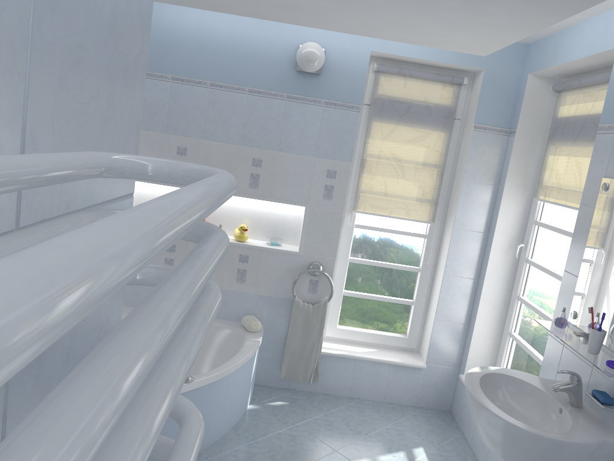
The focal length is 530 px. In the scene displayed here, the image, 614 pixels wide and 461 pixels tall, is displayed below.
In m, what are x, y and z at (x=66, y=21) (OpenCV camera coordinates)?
(-0.17, -0.15, 0.37)

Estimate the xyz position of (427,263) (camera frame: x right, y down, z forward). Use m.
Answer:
(0.88, 0.24, 3.89)

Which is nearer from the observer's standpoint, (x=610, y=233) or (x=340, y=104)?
(x=610, y=233)

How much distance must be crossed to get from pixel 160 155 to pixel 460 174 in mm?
2043

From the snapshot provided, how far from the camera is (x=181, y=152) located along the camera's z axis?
3.55 metres

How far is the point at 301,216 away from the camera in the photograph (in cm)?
382

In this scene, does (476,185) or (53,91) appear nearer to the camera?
(53,91)

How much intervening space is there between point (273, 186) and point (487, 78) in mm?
1579

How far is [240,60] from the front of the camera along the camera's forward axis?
11.3ft

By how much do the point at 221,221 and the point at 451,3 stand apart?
2208 millimetres

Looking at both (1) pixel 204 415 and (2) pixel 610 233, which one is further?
(1) pixel 204 415

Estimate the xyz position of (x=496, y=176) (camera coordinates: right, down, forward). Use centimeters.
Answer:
(129, -36, 361)

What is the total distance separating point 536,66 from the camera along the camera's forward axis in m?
3.30

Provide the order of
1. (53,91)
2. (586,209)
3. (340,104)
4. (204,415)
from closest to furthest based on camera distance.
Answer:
1. (53,91)
2. (586,209)
3. (204,415)
4. (340,104)

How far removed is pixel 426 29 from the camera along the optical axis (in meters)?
2.67

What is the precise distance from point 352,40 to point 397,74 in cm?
41

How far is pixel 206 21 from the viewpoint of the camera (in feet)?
11.2

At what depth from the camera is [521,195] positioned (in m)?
3.53

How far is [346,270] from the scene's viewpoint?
3891 millimetres

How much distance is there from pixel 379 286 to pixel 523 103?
158cm

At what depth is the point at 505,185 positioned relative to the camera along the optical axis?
11.5ft

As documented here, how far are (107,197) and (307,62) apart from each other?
116 inches

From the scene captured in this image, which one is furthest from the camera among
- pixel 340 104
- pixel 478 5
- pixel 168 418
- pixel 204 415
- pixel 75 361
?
pixel 340 104
